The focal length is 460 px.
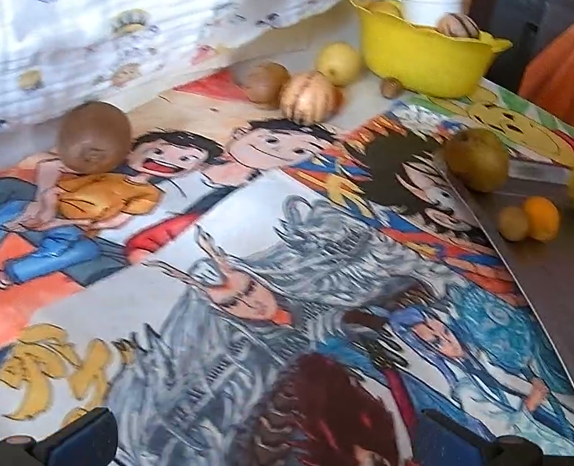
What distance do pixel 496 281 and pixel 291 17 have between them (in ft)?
1.151

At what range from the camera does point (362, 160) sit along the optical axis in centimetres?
38.9

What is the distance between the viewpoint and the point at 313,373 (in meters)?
0.198

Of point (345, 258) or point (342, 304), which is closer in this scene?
point (342, 304)

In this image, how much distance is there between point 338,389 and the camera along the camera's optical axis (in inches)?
7.49

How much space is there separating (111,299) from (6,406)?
80 mm

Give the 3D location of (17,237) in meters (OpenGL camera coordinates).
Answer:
(-0.158, 0.002, -0.239)

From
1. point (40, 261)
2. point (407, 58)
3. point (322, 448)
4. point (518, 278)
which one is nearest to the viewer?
point (322, 448)

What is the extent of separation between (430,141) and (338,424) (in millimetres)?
349

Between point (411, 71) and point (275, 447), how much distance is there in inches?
19.35

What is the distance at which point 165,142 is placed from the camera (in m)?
0.369

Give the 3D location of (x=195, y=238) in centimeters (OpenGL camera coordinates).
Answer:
(-5.3, -0.3, -26.7)

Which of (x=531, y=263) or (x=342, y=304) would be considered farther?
(x=531, y=263)

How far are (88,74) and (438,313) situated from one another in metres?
0.268

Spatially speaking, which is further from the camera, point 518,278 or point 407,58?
point 407,58

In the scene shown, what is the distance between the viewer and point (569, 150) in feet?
1.779

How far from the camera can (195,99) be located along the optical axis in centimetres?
42.9

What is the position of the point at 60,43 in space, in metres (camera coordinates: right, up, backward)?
(-0.134, 0.121, -0.242)

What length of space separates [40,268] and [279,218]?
0.479 ft

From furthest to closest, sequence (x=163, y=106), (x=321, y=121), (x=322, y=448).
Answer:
1. (x=321, y=121)
2. (x=163, y=106)
3. (x=322, y=448)

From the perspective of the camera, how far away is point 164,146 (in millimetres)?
365

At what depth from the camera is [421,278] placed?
0.271m

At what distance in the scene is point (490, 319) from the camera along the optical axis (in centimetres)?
25.4
